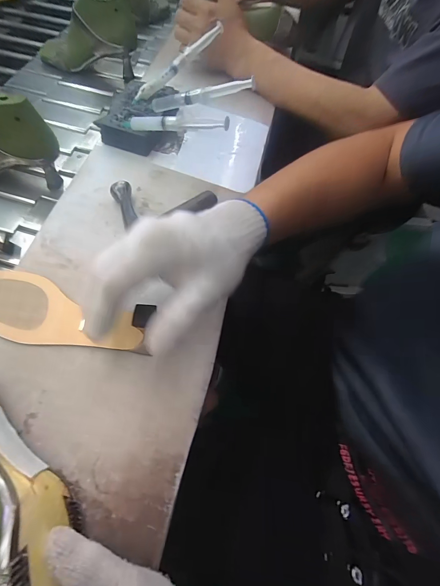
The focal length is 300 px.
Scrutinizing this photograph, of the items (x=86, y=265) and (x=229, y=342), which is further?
(x=229, y=342)

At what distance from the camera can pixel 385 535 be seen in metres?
0.301

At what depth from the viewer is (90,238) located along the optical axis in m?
0.355

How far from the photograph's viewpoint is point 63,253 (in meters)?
0.338

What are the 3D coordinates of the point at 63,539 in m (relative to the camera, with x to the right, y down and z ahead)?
(-0.103, 0.162, 0.175)

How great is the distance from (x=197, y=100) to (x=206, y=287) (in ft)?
1.052

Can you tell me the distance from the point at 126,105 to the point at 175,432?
463 millimetres

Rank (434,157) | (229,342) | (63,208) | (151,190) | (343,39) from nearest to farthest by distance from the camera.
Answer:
(434,157) → (63,208) → (151,190) → (229,342) → (343,39)

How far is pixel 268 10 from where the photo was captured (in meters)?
0.574

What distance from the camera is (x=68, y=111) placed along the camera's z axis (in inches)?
22.11

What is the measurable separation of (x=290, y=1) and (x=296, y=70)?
316 mm

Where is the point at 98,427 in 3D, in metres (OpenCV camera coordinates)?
(-0.117, 0.128, 0.262)

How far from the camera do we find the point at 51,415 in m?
0.256

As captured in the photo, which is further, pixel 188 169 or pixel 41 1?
pixel 41 1

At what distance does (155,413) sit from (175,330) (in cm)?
11.3

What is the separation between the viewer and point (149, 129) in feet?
1.355

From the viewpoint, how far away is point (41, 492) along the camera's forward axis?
195mm

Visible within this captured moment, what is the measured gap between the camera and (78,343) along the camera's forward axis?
0.289m

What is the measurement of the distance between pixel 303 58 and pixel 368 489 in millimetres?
2441

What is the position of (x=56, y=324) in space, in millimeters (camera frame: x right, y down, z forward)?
(-177, 34, 292)

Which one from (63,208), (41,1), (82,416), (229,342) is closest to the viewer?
(82,416)

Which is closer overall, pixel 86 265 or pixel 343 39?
pixel 86 265

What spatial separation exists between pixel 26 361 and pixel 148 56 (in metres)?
0.777
